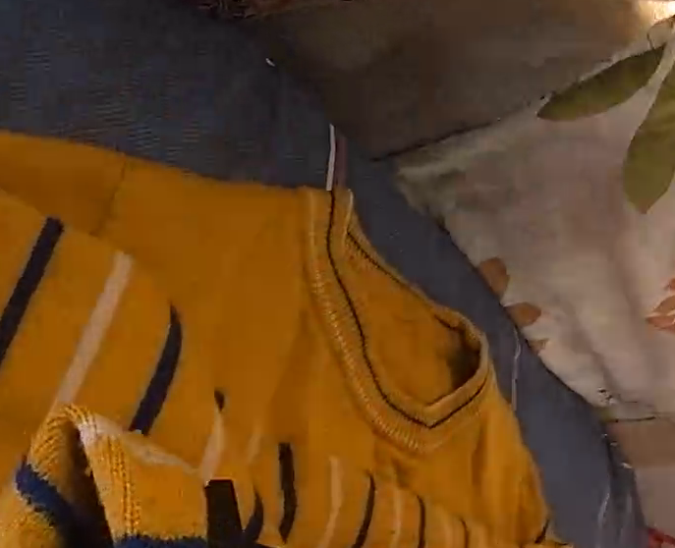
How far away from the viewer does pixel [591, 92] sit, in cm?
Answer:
26.7 cm
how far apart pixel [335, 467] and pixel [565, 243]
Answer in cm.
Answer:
21.1 cm
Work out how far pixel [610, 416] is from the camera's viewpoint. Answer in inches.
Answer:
24.4 in
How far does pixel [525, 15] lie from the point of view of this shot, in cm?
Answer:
28.1 cm
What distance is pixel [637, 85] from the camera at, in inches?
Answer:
9.7 in
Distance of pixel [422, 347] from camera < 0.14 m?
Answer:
no
